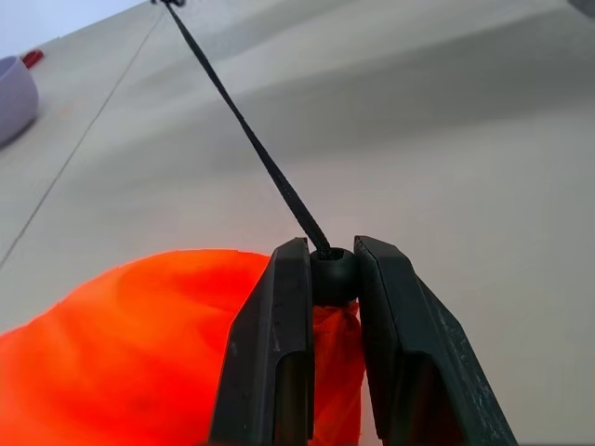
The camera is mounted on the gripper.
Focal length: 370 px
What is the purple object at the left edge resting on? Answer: The purple object is on the pale surface.
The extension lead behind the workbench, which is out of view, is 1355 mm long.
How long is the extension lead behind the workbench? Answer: The extension lead is 1355 mm long.
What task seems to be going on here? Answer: Handling the drawstring of a bag
Less than 0.1 m between the lens and point (330, 176)? Answer: No.
How far does the black bead at pixel (334, 273) lie from the point of view of this shot? A rough figure will do. Answer: Roughly 0.09 m.
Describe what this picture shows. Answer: A black gripper holds a round black piece on a dark cord beside bright orange fabric on a pale surface, with part of a purple object at the left edge.
